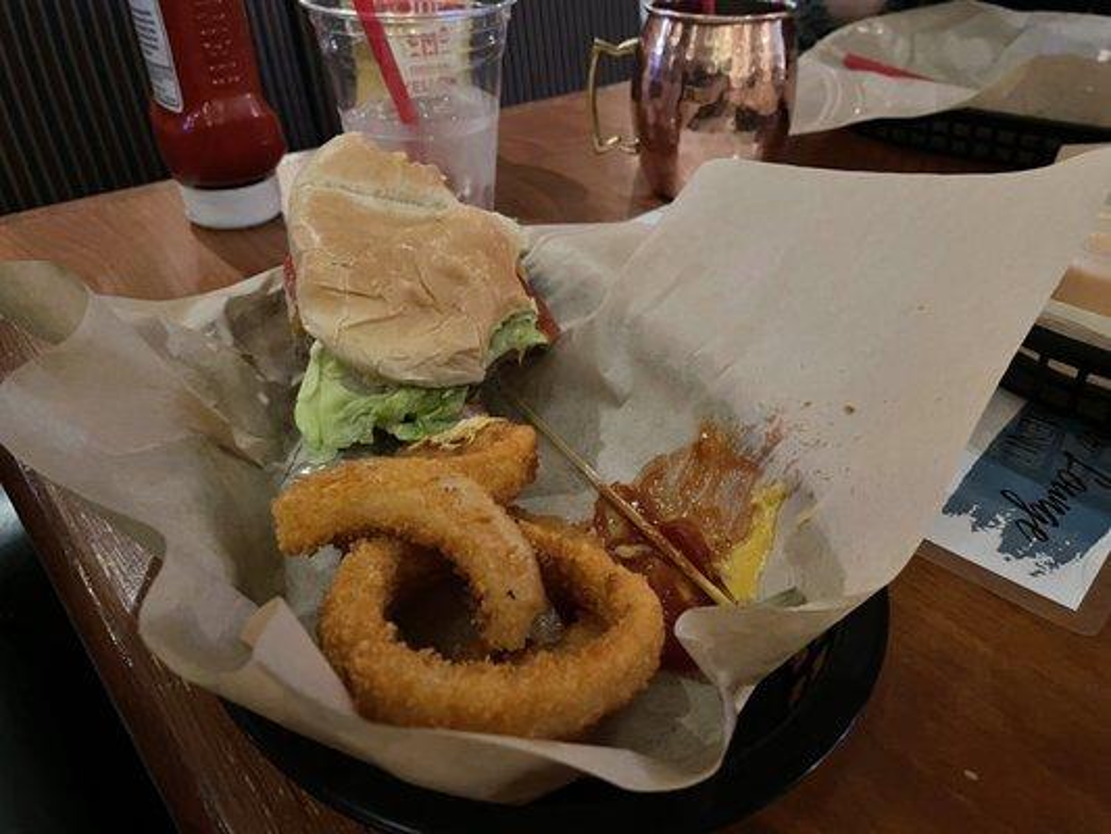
direct distance the surface at <966, 359>–the hamburger near <394, 297> = 18.8 cm
the breaded onion ring near <499, 687> distance to camera = 32.3 cm
true distance the wooden skewer near <622, 505> to the fried onion ring stack near <495, 576> = 8.1 cm
the fried onion ring stack depth = 34.9 cm
real distance the breaded onion ring near <499, 687> to the surface at <774, 407> = 14.1 cm
viewer distance to the wooden skewer = 42.0 cm
